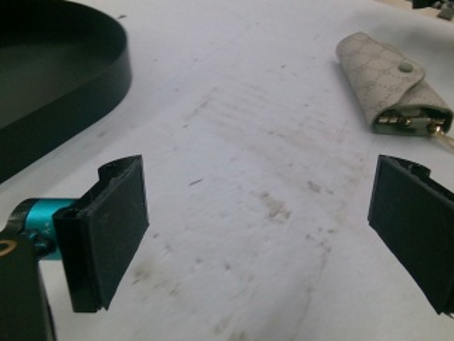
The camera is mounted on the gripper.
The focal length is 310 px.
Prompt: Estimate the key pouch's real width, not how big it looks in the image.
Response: 5.8 centimeters.

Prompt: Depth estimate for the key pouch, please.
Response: 21.9 centimeters.

